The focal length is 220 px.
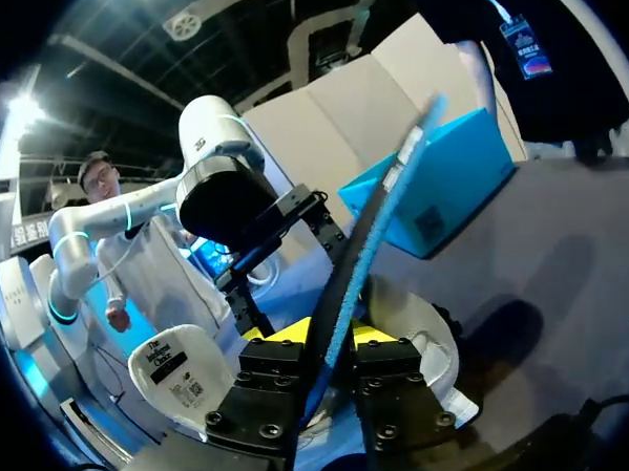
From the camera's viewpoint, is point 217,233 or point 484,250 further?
point 484,250

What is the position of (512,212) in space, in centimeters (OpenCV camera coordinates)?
(28.5, -3.5, 22.2)

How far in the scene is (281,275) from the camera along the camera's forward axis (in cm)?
87.1

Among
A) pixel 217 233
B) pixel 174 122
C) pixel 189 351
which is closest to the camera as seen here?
pixel 189 351

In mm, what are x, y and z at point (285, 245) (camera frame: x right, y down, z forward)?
(-259, 92, 1934)

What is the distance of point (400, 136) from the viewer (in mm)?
1852

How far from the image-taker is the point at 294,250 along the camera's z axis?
6.348 feet

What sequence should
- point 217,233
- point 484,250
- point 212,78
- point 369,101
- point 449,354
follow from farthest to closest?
point 212,78 > point 369,101 > point 484,250 > point 217,233 > point 449,354

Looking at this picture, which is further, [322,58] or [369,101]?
[322,58]

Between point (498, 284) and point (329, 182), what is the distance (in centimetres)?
174.1

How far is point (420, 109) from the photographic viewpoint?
1.756 m

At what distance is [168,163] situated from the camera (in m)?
4.972

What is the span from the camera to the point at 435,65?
1335 millimetres

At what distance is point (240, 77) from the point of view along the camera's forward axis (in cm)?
393.9

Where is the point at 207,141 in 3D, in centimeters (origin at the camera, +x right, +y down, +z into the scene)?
(-12.7, -10.9, 22.0)

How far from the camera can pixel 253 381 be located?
68mm

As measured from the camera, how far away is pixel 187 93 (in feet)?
11.630

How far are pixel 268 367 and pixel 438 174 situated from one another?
329 millimetres

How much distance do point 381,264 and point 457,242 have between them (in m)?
0.149

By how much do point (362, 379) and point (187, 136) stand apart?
0.316m

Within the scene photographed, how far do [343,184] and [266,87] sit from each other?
175.72 inches

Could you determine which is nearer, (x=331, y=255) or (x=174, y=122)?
(x=331, y=255)

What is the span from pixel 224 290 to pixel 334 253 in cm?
11.4
